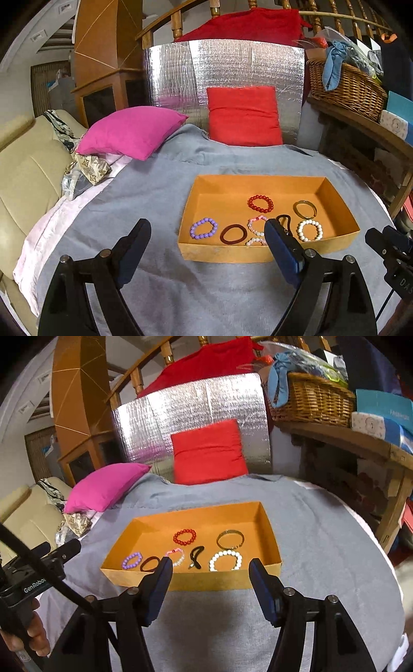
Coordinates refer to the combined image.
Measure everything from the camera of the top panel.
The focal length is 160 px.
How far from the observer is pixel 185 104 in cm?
91.9

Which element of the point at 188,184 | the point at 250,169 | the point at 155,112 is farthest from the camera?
the point at 155,112

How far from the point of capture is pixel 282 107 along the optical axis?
2.776ft

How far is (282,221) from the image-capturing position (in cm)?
31.5

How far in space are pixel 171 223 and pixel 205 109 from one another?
0.795 metres

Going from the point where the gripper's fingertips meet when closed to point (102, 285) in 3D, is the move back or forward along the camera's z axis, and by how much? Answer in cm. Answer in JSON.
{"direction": "back", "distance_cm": 8.5}

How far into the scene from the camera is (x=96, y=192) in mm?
484

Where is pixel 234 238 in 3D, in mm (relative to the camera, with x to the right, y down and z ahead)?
(57, 121, 295)

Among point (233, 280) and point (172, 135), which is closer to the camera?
point (233, 280)

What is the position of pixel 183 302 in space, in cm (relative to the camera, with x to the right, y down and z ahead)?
(-3.7, 20.2, 19.5)

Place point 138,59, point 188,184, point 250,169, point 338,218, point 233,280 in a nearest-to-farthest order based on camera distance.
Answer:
1. point 233,280
2. point 338,218
3. point 188,184
4. point 250,169
5. point 138,59

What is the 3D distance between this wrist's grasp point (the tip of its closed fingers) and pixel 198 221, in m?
0.213

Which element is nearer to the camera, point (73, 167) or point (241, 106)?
point (73, 167)

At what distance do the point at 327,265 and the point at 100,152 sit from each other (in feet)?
2.160

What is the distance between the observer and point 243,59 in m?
0.719

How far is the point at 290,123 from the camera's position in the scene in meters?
0.894

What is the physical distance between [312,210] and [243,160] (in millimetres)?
315

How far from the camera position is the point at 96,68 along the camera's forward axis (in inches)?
23.05

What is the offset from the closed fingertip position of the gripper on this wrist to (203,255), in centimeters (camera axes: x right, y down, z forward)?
(-0.5, 9.8, 11.5)

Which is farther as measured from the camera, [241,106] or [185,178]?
[241,106]

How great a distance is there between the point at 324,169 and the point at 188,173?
1.690 ft

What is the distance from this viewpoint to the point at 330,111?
594 mm

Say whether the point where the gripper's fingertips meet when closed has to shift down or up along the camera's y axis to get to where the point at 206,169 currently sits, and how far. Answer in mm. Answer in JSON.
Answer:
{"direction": "up", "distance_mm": 64}

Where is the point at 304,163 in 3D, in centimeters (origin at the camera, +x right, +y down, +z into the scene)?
(38.8, -5.4, 54.2)

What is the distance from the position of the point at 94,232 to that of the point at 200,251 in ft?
0.921

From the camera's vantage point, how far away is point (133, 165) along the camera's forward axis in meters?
0.542

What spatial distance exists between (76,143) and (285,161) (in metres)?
0.985
